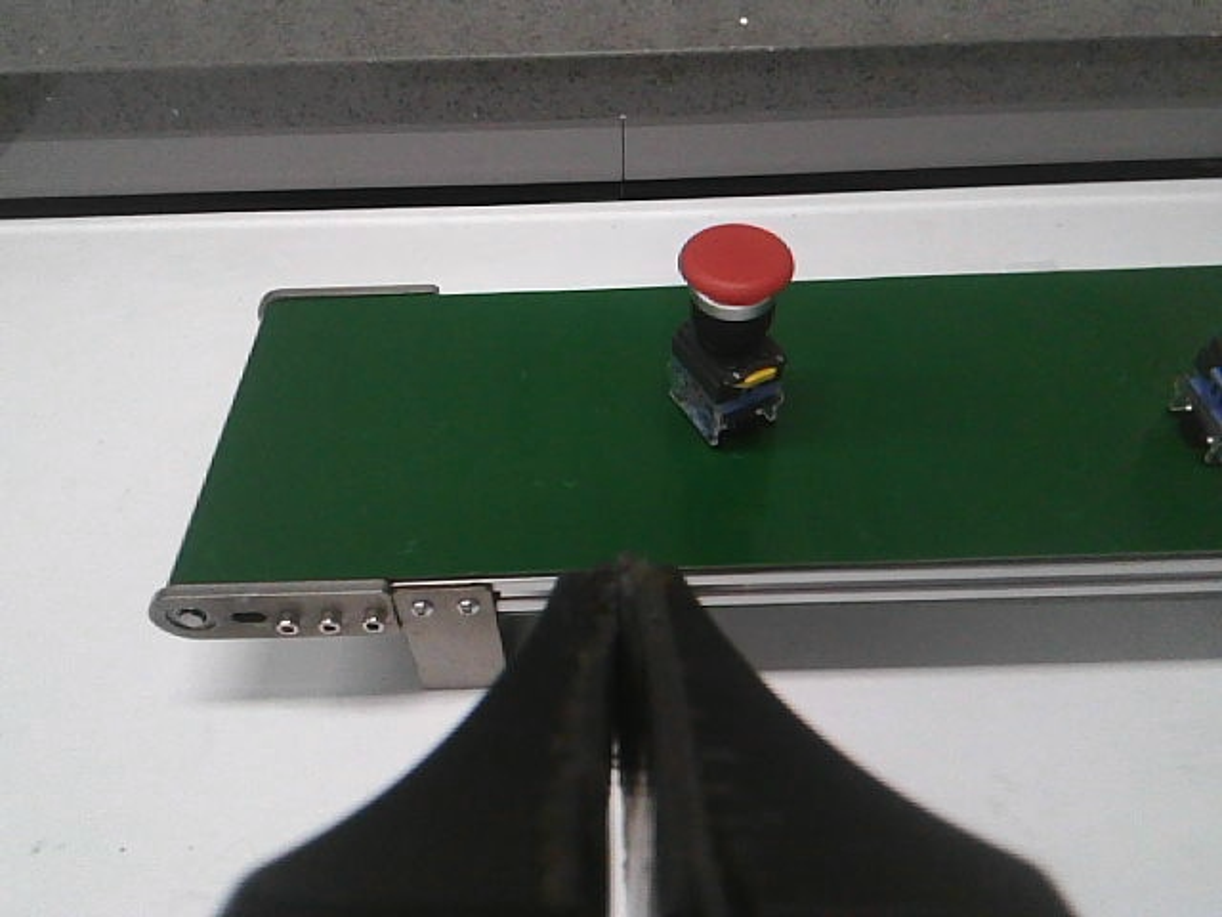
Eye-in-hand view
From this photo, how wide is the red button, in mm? approx. 36 mm
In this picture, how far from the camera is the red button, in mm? approx. 299 mm
